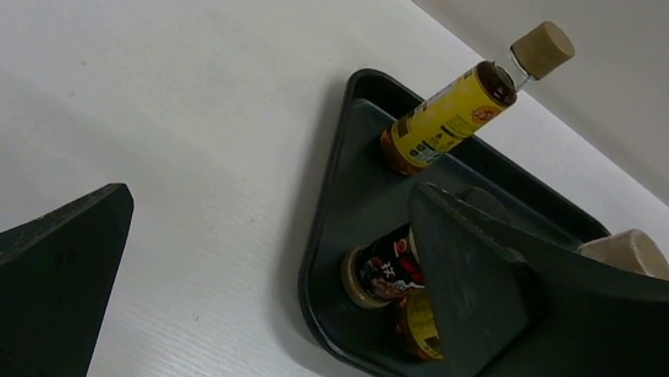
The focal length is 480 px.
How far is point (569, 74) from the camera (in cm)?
59.2
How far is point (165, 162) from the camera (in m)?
0.286
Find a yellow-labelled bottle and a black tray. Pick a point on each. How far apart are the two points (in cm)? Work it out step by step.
Yellow-labelled bottle: pixel (483, 92), depth ~ 31.8 cm
Black tray: pixel (363, 198), depth ~ 35.7 cm
Difference across the image ~ 10.6 cm
Depth difference = 35.7 - 31.8 = 3.9 cm
Distance = sqrt(difference across the image**2 + depth difference**2) = sqrt(10.6**2 + 3.9**2) = 11.3 cm
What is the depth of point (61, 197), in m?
0.245
